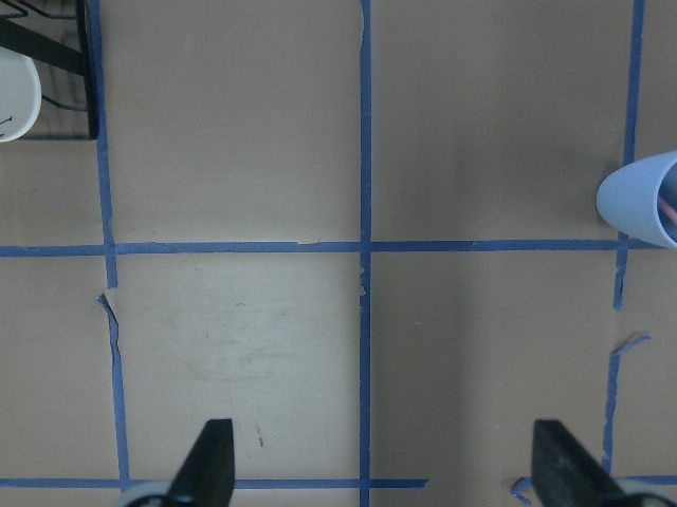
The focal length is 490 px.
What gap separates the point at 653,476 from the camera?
1.602 feet

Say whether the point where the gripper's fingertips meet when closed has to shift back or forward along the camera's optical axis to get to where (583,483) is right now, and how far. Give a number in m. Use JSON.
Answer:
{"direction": "back", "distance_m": 0.046}

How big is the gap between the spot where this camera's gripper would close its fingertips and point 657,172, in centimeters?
31.1

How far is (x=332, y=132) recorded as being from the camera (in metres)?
0.444

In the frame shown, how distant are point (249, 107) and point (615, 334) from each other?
1.330 ft

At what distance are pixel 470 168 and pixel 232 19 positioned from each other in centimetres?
25.0

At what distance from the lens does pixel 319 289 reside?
464mm

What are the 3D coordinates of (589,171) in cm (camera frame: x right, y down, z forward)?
(22.6, -7.4, 44.8)

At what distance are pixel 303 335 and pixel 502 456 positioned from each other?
23.3cm

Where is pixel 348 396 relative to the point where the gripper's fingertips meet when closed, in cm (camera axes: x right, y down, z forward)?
(-0.7, 8.3, 31.8)

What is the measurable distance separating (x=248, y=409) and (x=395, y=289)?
0.186 metres

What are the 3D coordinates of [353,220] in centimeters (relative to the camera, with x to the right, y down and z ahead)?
(1.0, -3.0, 45.5)

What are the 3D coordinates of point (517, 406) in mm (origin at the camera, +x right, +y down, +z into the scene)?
(171, 151, 479)

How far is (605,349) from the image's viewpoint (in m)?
0.471

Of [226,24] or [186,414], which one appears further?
[186,414]

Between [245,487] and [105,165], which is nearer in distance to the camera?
[105,165]

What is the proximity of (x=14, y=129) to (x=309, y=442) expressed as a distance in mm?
372

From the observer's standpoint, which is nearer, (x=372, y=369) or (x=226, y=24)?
(x=226, y=24)

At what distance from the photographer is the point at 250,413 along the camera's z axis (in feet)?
1.580

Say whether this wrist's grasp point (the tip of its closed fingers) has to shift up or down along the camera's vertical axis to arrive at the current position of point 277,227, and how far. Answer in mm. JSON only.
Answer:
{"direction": "up", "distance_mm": 82}

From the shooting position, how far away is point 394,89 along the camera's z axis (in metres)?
0.439

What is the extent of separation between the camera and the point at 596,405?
0.478m

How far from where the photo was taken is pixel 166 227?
457 mm

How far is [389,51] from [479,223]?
17.5cm

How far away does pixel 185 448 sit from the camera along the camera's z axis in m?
0.487
